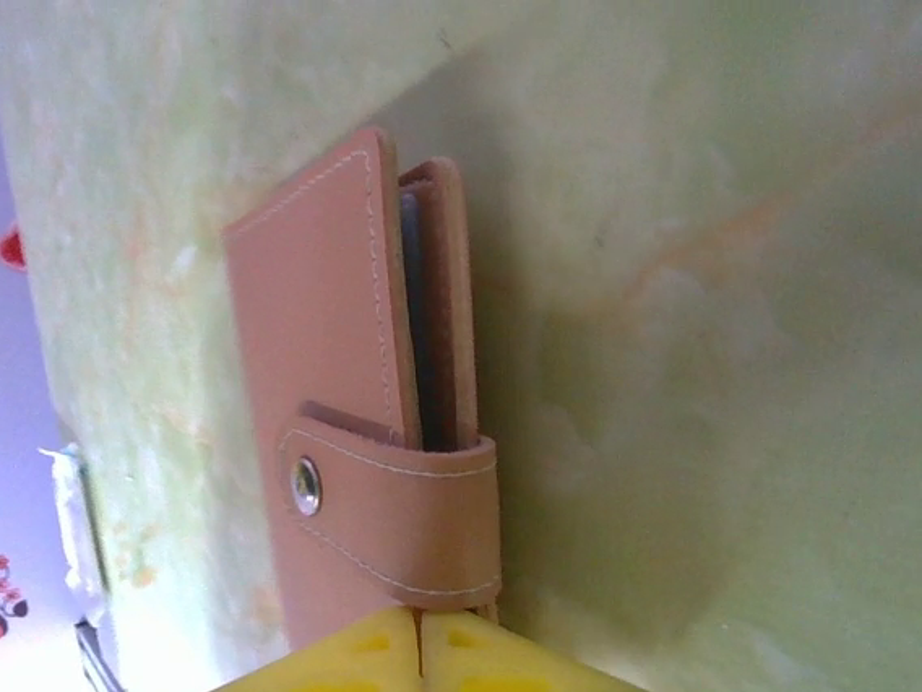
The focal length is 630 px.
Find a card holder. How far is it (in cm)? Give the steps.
Pixel: (382, 504)
Opposite edges: (333, 149), (398, 601)
Size in the image = √((398 − 333)² + (601 − 149)²) = 457 px
Physical size ≈ 6.7 cm
Depth = focal length × physical size ÷ size in the image = 630 × 6.7 ÷ 457 = 9.2 cm
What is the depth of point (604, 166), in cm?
8.3
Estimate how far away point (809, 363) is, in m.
0.068
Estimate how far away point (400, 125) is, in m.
0.112
